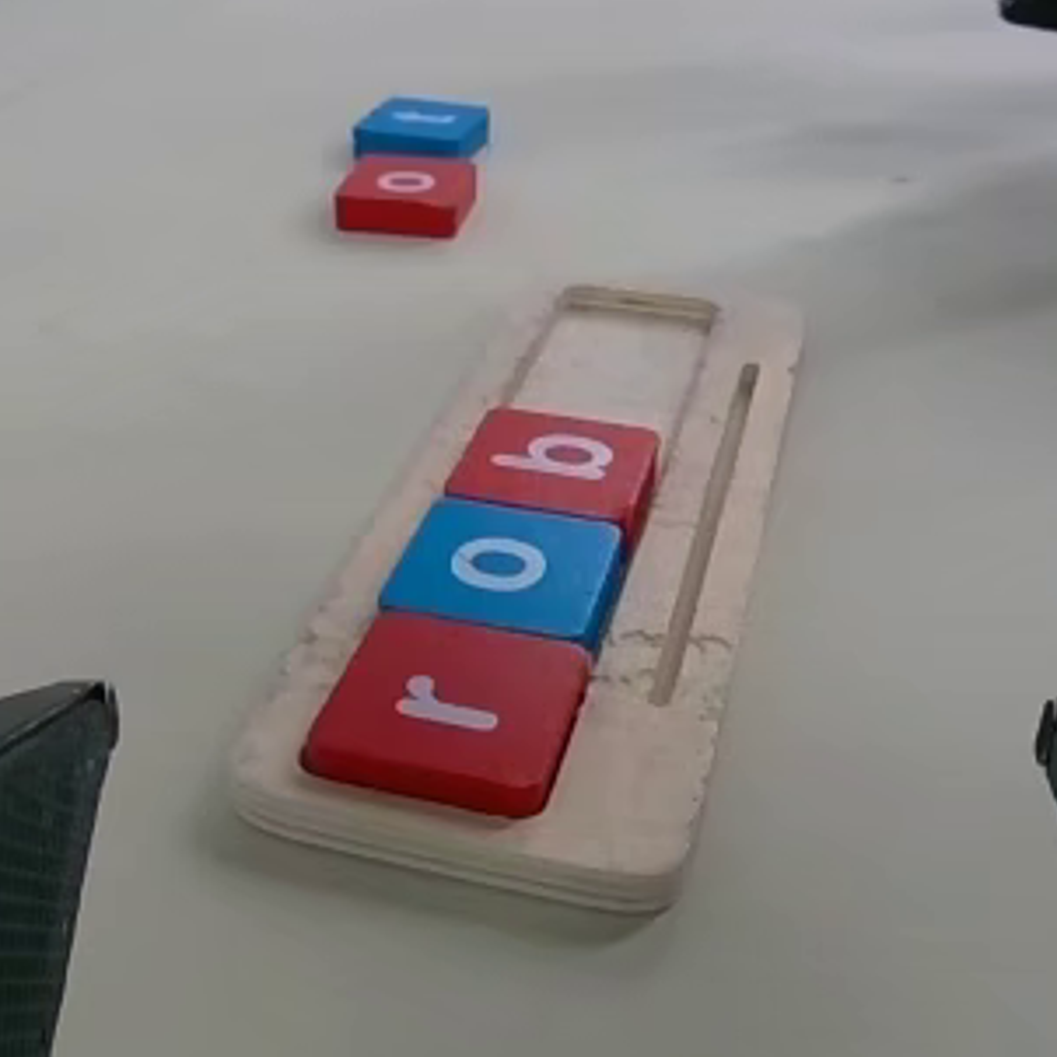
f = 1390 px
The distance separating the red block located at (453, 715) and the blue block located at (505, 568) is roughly 36 mm.
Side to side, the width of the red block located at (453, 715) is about 33 mm.
